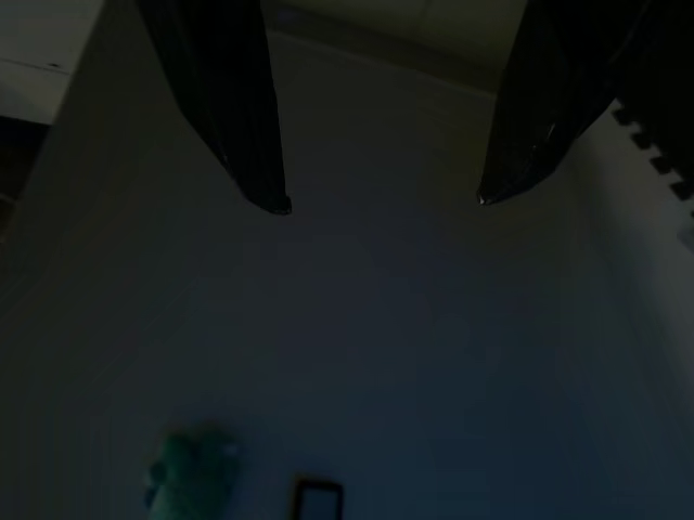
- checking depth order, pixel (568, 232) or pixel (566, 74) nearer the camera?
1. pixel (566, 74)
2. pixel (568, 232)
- 1
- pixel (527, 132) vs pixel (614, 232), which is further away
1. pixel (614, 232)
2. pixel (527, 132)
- 1
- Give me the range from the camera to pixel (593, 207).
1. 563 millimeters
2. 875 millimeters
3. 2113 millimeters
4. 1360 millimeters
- 2
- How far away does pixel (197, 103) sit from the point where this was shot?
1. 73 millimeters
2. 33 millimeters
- 1
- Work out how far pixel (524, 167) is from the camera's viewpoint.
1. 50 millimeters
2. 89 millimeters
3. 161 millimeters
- 2
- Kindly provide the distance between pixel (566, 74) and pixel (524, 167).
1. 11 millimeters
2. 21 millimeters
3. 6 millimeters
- 2
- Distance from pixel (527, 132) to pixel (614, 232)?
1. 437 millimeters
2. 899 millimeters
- 2
